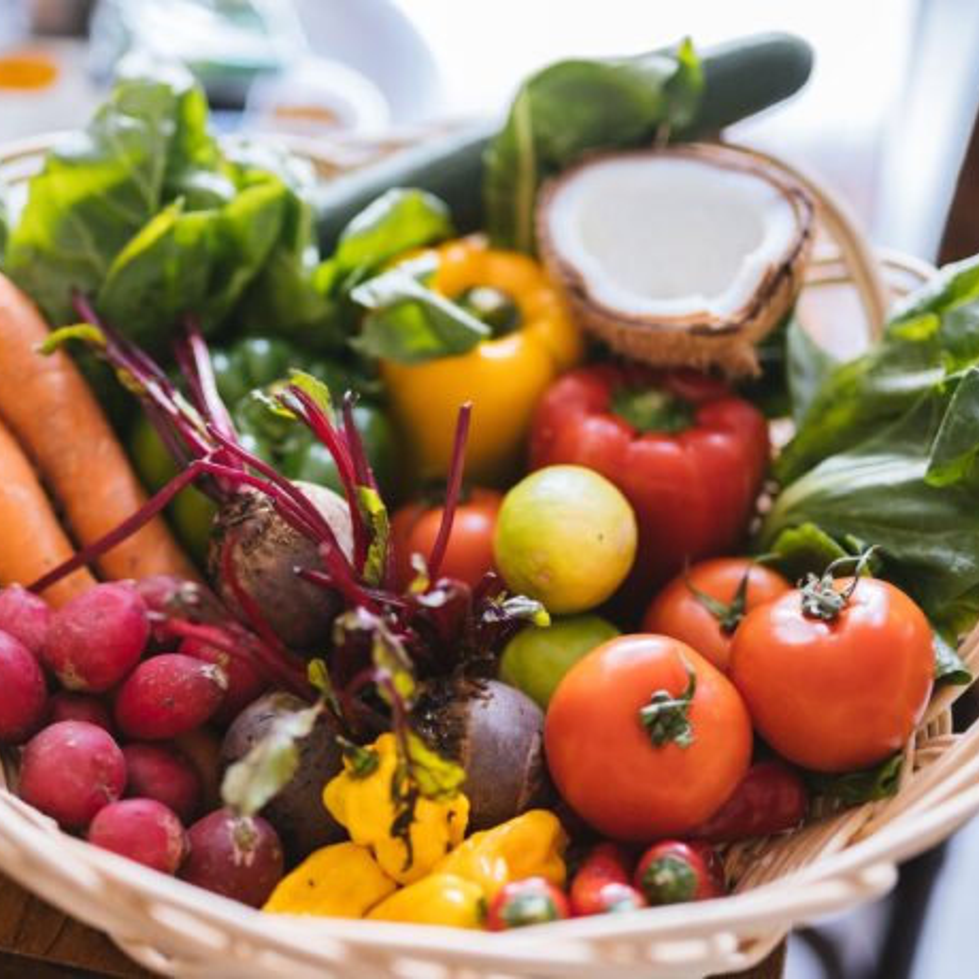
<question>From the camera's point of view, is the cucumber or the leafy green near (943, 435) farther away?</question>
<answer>the cucumber</answer>
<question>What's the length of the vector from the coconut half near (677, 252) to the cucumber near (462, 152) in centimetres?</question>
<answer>about 10.1 cm</answer>
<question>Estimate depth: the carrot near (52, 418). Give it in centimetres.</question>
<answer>about 76.9 cm</answer>
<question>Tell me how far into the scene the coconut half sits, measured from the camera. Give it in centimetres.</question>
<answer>about 80.3 cm</answer>
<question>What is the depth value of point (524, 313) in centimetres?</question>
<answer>about 81.5 cm</answer>
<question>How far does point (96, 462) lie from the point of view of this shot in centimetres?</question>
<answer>about 76.9 cm</answer>
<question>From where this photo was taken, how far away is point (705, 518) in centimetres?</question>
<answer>about 75.6 cm</answer>
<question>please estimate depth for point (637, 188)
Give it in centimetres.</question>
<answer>about 80.5 cm</answer>
